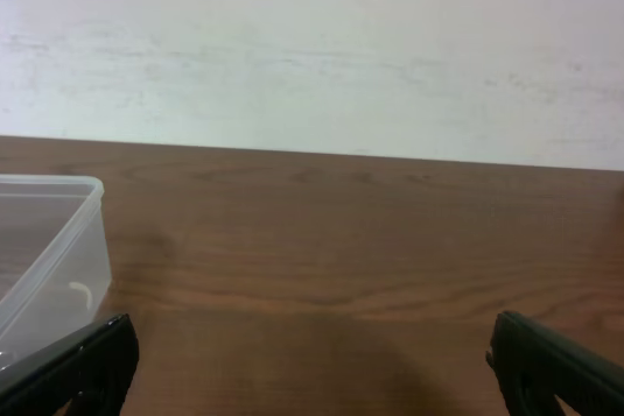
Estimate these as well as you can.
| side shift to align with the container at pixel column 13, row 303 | Left: 6 in |
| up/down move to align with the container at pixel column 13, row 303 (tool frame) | Down: 2 in |
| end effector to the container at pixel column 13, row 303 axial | 3 in |
